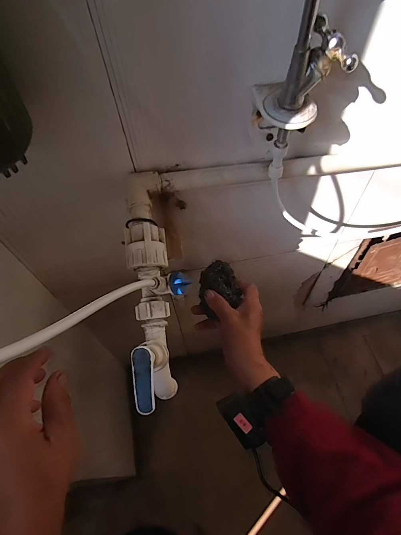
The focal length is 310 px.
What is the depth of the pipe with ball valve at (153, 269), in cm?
30.6
